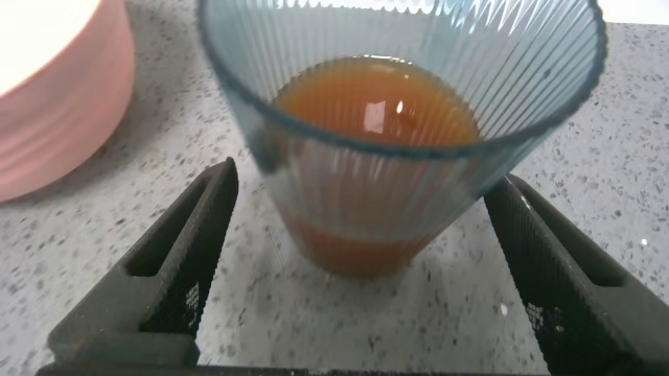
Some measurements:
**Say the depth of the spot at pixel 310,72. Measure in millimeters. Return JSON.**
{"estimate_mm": 125}

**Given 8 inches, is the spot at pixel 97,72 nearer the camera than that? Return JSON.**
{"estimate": true}

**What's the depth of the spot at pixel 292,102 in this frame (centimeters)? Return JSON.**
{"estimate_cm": 11.9}

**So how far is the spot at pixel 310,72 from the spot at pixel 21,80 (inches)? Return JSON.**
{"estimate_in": 3.6}

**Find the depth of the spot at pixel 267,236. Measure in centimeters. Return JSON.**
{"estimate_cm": 15.7}

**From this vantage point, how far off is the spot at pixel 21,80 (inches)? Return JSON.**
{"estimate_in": 4.0}

